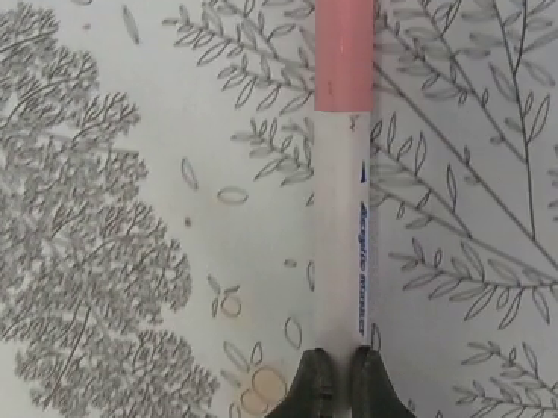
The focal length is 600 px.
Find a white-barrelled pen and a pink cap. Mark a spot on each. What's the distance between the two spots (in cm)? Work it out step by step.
White-barrelled pen: at (340, 241), depth ≈ 13.9 cm
Pink cap: at (344, 53), depth ≈ 12.5 cm
Offset in the image plane ≈ 3.9 cm
Depth offset = 13.9 - 12.5 = 1.4 cm
Distance = √(offset in the image plane² + depth offset²) = √(3.9² + 1.4²) = 4.1 cm
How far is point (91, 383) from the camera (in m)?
0.17
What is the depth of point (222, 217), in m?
0.15
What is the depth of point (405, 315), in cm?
15.1
